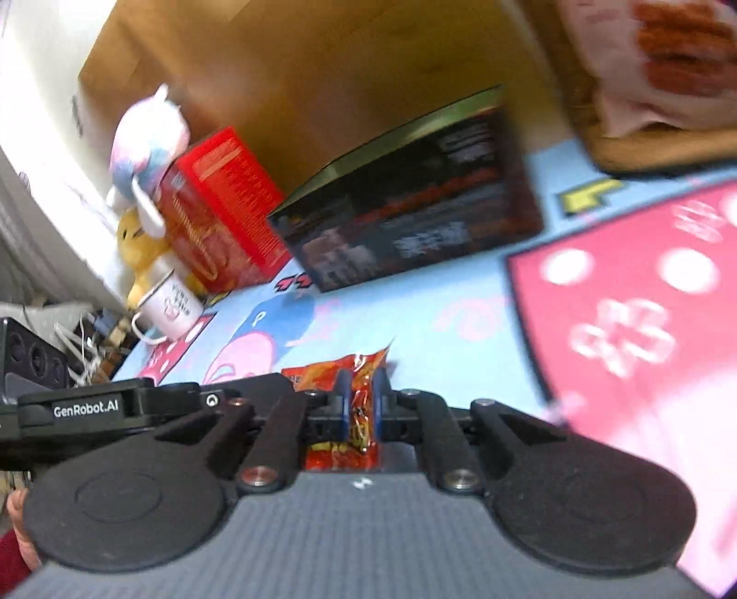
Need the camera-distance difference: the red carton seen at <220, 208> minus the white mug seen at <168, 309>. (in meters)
-0.082 meters
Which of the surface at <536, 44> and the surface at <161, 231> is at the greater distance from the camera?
the surface at <161, 231>
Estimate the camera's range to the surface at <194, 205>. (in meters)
0.404 meters
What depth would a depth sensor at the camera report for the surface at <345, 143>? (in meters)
0.412 meters
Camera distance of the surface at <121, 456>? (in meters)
0.052 meters
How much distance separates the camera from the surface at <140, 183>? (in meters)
0.401 meters
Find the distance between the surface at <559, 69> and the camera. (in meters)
0.241 meters
